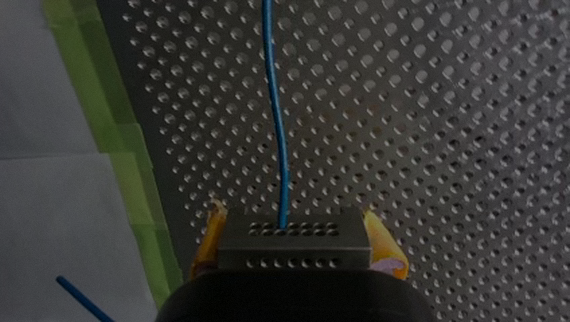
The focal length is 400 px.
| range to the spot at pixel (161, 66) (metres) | 0.351 |
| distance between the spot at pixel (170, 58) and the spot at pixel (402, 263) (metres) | 0.290 |
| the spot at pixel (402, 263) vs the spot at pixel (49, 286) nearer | spot at pixel (402, 263) |
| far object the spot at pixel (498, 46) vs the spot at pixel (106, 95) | spot at pixel (106, 95) |
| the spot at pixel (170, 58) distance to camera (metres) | 0.347 |
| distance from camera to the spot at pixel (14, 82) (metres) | 0.383 |
